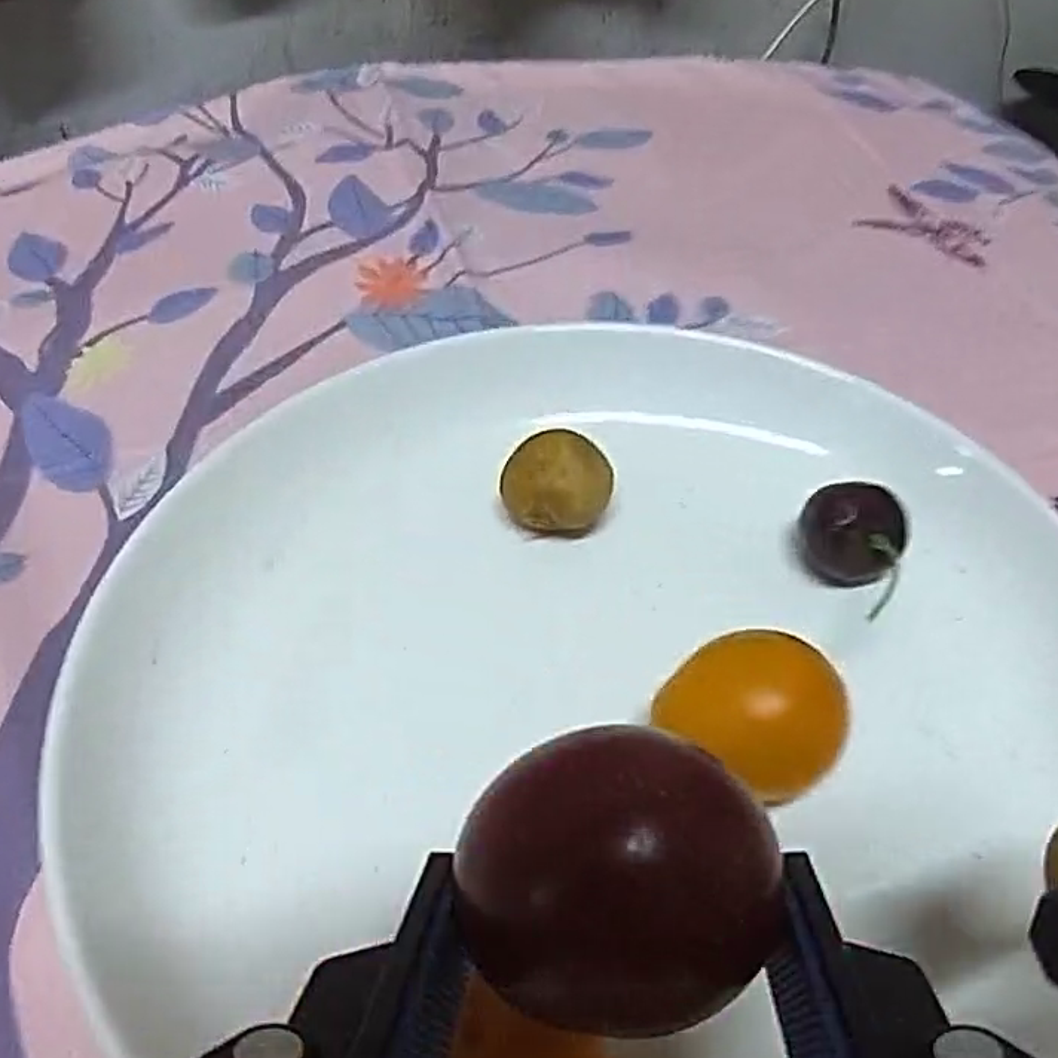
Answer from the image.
1. Is the dark cherry at (853, 528) most distant from the left or right edge of the photo?
[A] left
[B] right
[A] left
2. If you ran a tape measure from the lens to each object, which of the dark cherry at (853, 528) or the dark red plum would give the smaller reading?
[A] the dark cherry
[B] the dark red plum
[B] the dark red plum
3. If an outpainting tool extended the scene outward past the dark red plum, away from the dark cherry at (853, 528), which border would grow, right or left?
[A] right
[B] left
[B] left
4. Poking the orange tomato at (752, 714) so it drifts away from the yellow-brown fruit at (553, 483): left or right side, as the camera sees it?
[A] left
[B] right
[A] left
5. If someone wrongly assumed the dark red plum and the orange tomato at (752, 714) were equally far from the camera, would they overestimate or underestimate how big the orange tomato at (752, 714) is compared with the dark red plum?
[A] overestimate
[B] underestimate
[B] underestimate
